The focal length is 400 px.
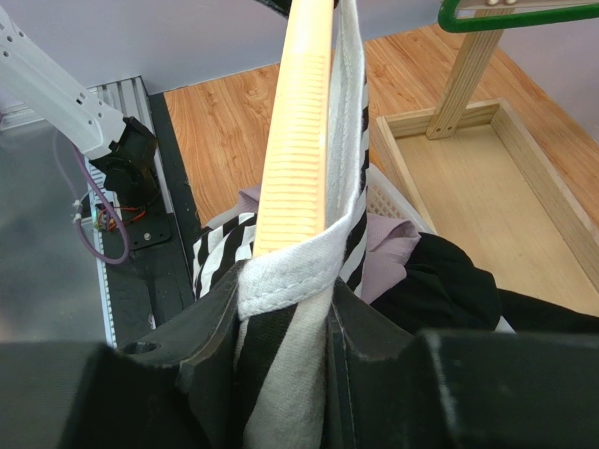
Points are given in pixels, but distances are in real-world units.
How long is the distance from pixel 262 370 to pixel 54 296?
1.926ft

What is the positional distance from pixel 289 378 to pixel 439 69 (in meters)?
0.862

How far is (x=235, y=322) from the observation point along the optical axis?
0.100 meters

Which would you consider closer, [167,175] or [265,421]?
[265,421]

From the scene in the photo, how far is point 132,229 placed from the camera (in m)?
0.620

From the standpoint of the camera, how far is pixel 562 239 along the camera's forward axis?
62.3cm

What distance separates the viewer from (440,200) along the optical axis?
2.163ft

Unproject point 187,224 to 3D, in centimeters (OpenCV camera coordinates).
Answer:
(-18.1, 0.0, 64.2)

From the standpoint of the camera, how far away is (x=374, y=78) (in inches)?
32.19

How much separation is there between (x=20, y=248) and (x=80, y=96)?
0.287 m

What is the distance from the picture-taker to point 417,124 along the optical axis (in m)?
0.707

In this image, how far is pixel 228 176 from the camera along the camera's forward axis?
0.688m

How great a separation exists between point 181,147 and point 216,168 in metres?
0.086

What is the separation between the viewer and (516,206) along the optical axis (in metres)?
0.654

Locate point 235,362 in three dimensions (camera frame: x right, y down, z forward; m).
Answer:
(-0.016, 0.035, 0.101)

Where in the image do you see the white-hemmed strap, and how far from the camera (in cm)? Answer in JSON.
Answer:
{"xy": [291, 280], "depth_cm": 10.8}

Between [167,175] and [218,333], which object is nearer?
[218,333]

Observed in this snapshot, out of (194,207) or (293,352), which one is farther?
(194,207)
